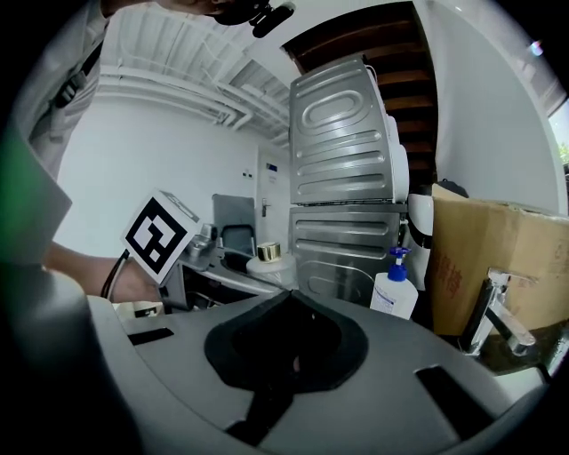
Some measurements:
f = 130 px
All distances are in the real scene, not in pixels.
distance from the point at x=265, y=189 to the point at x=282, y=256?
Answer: About 232.6 centimetres
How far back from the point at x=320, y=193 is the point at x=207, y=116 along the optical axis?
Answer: About 79.8 centimetres
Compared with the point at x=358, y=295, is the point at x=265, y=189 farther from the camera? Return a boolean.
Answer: True
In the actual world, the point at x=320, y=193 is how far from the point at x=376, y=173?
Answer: About 23.8 centimetres
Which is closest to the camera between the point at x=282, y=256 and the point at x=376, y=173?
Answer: The point at x=282, y=256
